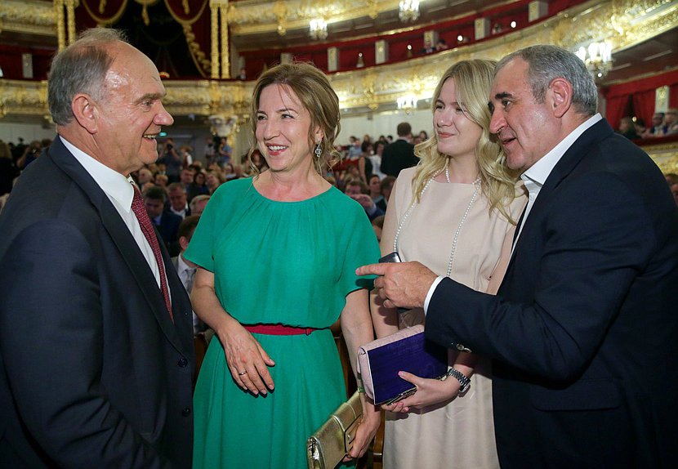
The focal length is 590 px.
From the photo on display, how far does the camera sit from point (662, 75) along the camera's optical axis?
35.5 feet

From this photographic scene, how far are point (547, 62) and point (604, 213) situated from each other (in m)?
0.52

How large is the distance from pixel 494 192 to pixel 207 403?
4.21 ft

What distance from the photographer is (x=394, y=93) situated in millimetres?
16109

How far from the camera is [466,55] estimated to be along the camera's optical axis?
13.9 meters

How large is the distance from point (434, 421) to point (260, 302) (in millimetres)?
780

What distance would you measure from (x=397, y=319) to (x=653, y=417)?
39.4 inches

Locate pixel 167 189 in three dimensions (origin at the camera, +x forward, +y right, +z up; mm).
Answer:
(7094, -2072, 536)

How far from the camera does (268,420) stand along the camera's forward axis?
76.3 inches

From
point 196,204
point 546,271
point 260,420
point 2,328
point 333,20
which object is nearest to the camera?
point 2,328

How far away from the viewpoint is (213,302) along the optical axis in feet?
6.68

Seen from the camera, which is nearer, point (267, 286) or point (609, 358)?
point (609, 358)

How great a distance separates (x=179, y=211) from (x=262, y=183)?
507 centimetres

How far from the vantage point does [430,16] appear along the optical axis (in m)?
16.5

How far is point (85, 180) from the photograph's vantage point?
139 centimetres

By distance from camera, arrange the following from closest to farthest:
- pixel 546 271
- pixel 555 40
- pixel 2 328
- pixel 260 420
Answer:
pixel 2 328
pixel 546 271
pixel 260 420
pixel 555 40

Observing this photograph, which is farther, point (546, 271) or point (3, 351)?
point (546, 271)

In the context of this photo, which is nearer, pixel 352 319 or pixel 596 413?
pixel 596 413

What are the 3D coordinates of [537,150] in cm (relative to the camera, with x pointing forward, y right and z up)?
(167, 56, 24)

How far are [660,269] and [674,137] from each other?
22.7 feet

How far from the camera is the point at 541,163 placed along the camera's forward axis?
1667 millimetres

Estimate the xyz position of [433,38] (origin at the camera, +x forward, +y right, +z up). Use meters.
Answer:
(16.64, 2.67, 5.53)

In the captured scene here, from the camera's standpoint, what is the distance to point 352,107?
17.1m
